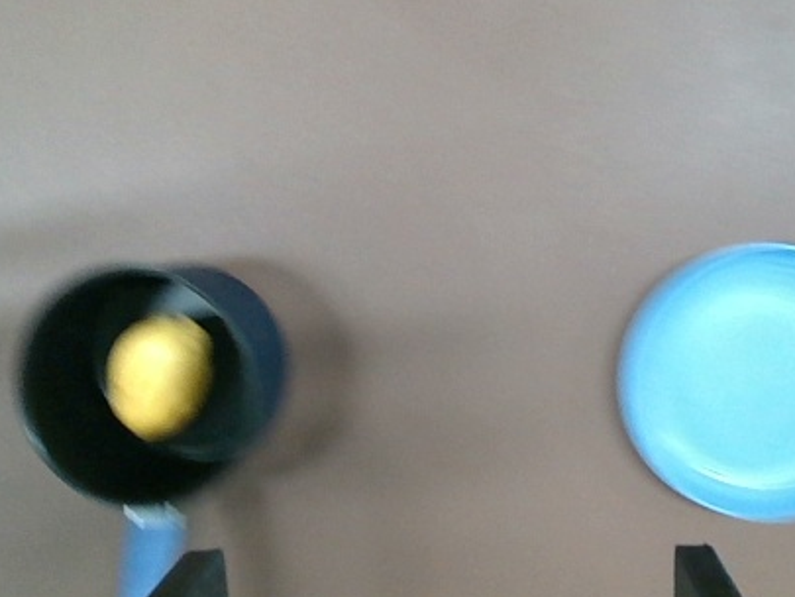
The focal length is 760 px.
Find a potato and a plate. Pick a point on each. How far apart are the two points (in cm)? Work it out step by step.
Potato: at (158, 378), depth ≈ 54.5 cm
Plate: at (772, 381), depth ≈ 54.7 cm
Offset across the image ≈ 44.3 cm
Depth offset = 54.7 - 54.5 = 0.2 cm
Total distance = √(offset across the image² + depth offset²) = √(44.3² + 0.2²) = 44.3 cm
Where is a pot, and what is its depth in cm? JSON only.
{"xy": [65, 395], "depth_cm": 56.3}
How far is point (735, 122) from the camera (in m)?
0.537
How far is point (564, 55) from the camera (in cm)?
54.2
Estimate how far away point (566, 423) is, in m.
0.569
